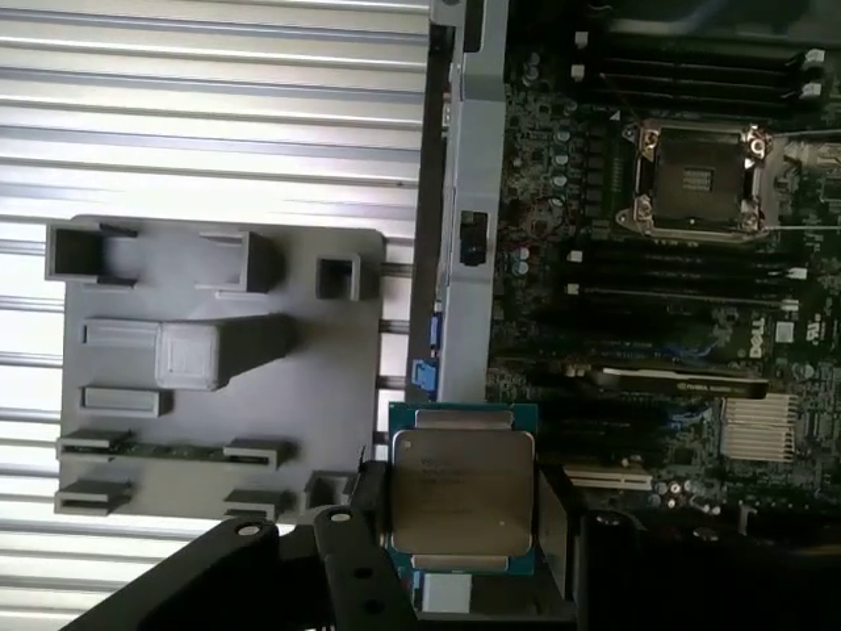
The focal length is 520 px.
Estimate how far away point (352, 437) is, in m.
0.36
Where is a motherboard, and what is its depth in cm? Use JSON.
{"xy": [666, 285], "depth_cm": 34.0}
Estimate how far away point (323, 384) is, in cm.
35.9
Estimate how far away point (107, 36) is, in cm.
35.5
